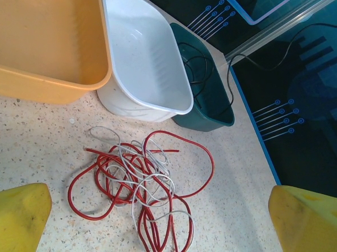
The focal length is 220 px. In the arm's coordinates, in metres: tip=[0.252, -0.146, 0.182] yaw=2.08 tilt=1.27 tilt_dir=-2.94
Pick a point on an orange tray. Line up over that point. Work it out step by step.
Orange tray: at (42, 84)
Where the gripper would land: (22, 242)
Error right in the image: about -0.046 m (as if seen from straight overhead; perspective puts the point's pixel right of the landing spot)
Error up in the image: about 0.121 m
Image right, in the arm's axes = (cos(yaw), sin(yaw)) = (cos(2.08), sin(2.08)) = (-0.487, 0.873)
Image up, in the arm's axes = (-sin(yaw), cos(yaw)) = (-0.873, -0.487)
Move = error right * image right + error up * image up = -0.046 * (-0.487, 0.873) + 0.121 * (-0.873, -0.487) = (-0.083, -0.099) m
Target = tip + move = (0.252, -0.146) + (-0.083, -0.099) = (0.169, -0.245) m
Distance to move = sqrt((-0.083)^2 + (-0.099)^2) = 0.129 m
Lined up already (within 0.02 m)? 0.129 >= 0.02, so no
